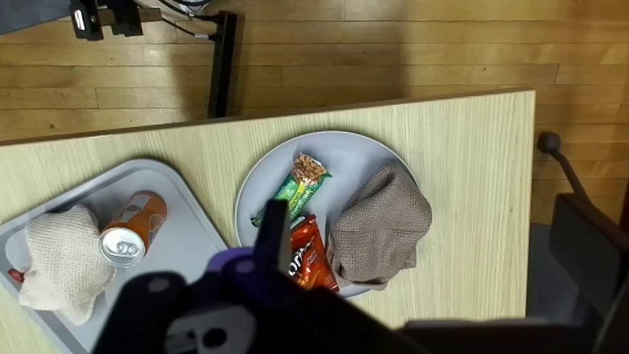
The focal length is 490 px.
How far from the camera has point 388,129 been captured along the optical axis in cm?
65.3

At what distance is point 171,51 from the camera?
1317mm

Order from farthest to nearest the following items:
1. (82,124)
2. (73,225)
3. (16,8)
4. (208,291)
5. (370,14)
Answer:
(82,124) > (370,14) > (73,225) > (16,8) > (208,291)

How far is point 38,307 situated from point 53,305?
0.02m

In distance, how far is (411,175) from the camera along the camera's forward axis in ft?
2.19

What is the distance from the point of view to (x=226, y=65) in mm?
1271

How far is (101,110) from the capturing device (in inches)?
54.29

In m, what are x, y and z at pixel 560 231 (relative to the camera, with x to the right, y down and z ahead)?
(0.077, 0.017, 0.150)

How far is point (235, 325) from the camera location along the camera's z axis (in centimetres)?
10.8

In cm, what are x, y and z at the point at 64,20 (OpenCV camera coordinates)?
(-65.4, -41.0, 128.4)

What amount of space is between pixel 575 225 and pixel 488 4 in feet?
4.27

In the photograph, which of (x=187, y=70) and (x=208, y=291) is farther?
(x=187, y=70)

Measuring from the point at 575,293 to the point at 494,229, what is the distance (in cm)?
53.4

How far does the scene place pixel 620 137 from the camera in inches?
56.17

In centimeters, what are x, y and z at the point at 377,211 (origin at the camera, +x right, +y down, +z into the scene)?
(8.2, 4.5, 62.6)

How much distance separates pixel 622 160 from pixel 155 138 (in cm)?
140.6

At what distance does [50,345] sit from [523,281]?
732 millimetres

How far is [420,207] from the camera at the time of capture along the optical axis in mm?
635

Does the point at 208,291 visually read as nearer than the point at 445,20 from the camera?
Yes

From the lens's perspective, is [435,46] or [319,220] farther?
[435,46]

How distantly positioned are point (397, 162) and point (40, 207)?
1.576 feet

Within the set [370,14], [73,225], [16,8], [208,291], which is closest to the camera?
[208,291]

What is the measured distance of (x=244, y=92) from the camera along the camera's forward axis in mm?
1366
